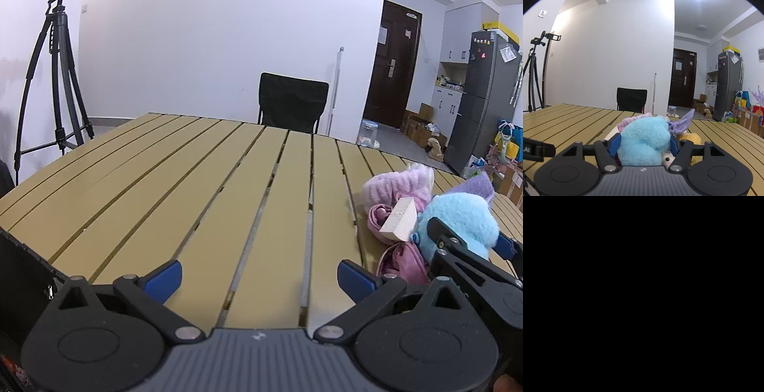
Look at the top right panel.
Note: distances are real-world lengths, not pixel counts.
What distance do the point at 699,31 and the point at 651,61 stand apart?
2.845 meters

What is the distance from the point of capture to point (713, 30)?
2.411m

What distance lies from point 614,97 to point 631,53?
78.1 cm

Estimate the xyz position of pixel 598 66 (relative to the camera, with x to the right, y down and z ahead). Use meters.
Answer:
(-0.797, -0.748, 1.742)

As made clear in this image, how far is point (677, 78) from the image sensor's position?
3874 millimetres

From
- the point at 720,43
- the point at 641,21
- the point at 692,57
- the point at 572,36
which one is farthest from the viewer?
the point at 692,57

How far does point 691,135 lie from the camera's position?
0.212 meters

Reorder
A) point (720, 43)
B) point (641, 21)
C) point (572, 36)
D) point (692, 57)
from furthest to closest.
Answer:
point (692, 57) → point (720, 43) → point (572, 36) → point (641, 21)

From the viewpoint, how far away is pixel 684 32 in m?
3.213

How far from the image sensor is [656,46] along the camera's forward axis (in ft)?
5.258

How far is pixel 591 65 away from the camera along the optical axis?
1.749 meters

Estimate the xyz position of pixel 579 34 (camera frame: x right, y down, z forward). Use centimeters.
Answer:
(-132.8, -154.2, 164.1)

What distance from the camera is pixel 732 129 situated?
1.404 ft

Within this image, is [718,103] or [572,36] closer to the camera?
[572,36]

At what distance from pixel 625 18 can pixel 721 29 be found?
2.930 meters

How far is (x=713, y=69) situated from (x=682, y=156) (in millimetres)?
4086

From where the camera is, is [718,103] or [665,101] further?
[718,103]

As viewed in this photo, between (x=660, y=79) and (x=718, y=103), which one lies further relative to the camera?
(x=718, y=103)

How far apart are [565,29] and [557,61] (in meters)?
0.821

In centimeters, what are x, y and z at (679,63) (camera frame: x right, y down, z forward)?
(129.3, -168.2, 377.3)

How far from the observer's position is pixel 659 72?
5.519 feet

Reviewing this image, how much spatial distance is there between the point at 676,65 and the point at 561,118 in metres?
4.096

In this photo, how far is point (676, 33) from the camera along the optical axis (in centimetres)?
332.7
